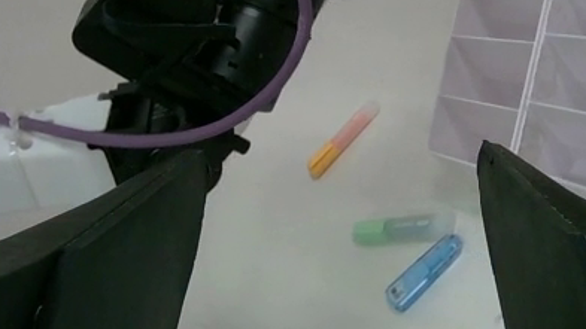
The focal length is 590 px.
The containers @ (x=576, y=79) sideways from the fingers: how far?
Close to 18.1 cm to the right.
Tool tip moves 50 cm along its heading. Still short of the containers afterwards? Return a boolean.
False
